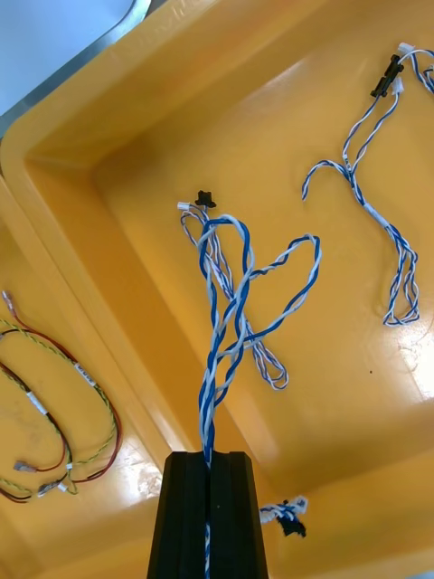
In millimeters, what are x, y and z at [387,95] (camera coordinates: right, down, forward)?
(107, -116, 211)

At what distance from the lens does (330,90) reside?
218 mm

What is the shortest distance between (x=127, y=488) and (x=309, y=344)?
0.210 metres

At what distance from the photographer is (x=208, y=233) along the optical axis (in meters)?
0.247

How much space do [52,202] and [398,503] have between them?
0.996 ft

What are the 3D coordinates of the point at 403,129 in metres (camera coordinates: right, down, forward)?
(0.118, -0.096, 0.214)

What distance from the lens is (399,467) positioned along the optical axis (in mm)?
263

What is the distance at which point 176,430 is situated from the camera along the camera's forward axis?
22.0 cm

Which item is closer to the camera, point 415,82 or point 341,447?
point 415,82

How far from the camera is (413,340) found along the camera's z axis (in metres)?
0.241

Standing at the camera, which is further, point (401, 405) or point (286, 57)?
point (401, 405)

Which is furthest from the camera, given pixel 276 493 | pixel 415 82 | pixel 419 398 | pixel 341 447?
pixel 276 493

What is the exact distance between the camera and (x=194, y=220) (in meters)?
0.251

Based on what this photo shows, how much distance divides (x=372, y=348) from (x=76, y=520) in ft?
1.030

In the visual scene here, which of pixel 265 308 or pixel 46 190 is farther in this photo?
pixel 265 308

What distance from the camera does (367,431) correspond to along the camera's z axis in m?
0.264

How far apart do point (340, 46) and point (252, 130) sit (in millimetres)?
69

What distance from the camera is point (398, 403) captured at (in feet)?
0.834

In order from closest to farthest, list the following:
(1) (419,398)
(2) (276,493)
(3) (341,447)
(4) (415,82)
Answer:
(4) (415,82) < (1) (419,398) < (3) (341,447) < (2) (276,493)

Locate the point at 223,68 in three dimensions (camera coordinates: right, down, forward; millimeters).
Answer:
(9, -140, 224)

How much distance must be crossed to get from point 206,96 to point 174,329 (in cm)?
16.2

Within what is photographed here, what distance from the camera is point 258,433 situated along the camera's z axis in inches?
11.07

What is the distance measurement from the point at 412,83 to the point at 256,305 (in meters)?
0.165
